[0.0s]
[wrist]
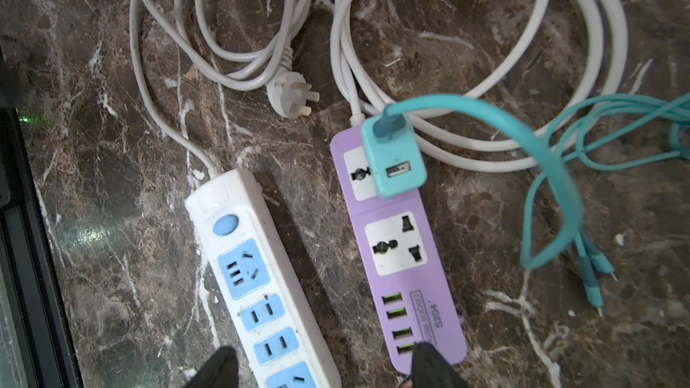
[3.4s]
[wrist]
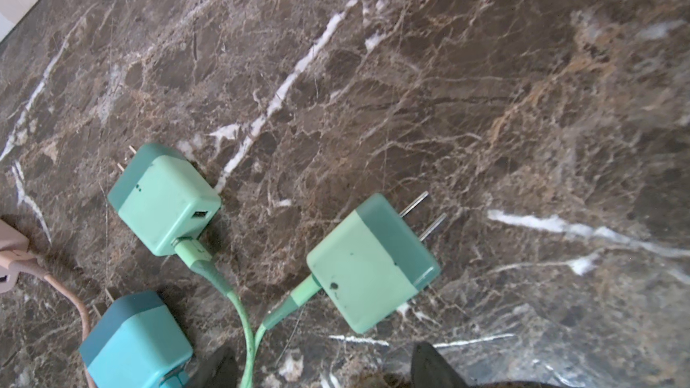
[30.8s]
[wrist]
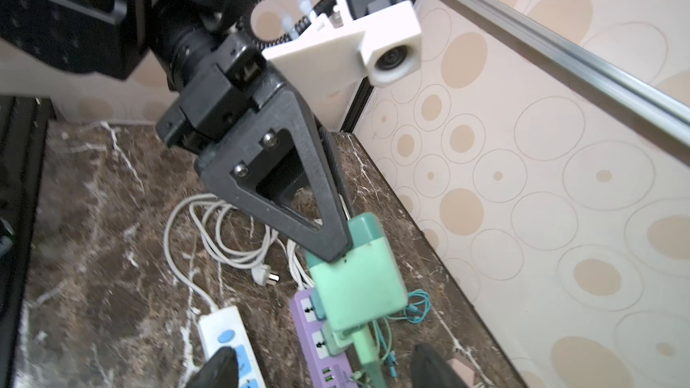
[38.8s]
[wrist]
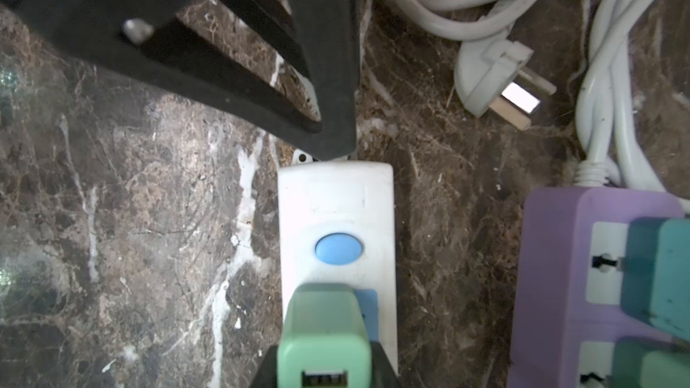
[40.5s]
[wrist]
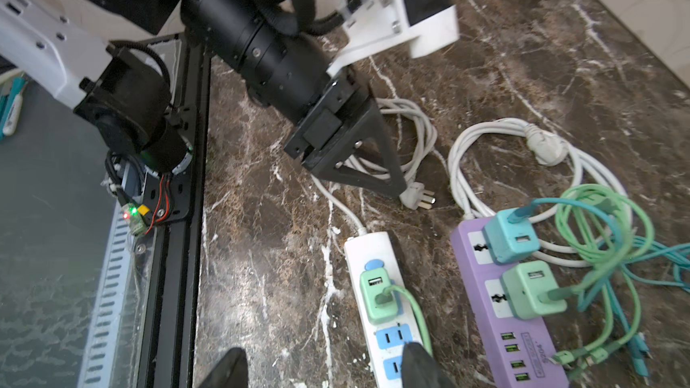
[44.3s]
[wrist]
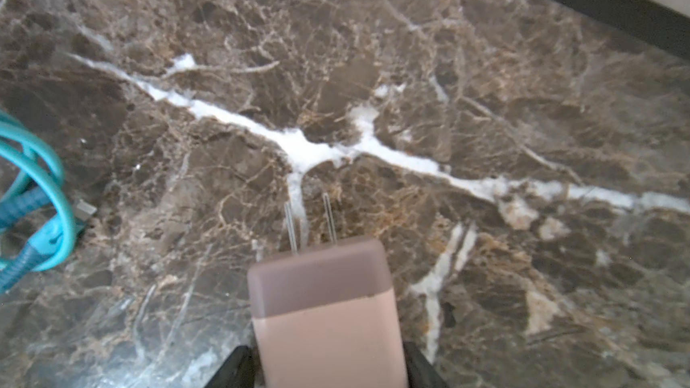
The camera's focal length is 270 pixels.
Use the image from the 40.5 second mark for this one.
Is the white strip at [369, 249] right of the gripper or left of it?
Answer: Right
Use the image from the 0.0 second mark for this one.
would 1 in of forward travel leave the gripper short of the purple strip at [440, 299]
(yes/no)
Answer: Yes
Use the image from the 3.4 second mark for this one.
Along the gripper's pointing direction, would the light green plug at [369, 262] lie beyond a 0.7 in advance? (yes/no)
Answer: Yes
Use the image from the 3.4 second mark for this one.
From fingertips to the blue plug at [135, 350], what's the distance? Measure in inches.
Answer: 4.2 in
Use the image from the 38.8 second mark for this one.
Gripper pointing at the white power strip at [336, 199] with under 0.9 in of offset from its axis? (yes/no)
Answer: No
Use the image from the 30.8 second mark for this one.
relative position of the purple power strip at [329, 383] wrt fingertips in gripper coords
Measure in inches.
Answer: 0.4 in right, 10.9 in down and 6.4 in forward
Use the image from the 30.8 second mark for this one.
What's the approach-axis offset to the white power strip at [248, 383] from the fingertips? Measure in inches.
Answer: 5.7 in
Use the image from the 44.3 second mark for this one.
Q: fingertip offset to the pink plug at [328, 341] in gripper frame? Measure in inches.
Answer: 0.1 in right, 0.9 in up and 0.4 in back
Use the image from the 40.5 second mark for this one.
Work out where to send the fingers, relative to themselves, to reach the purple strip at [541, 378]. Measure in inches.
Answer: 7.5 in right, 5.8 in down and 3.3 in forward
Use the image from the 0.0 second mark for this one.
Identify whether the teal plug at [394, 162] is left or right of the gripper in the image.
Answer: Right
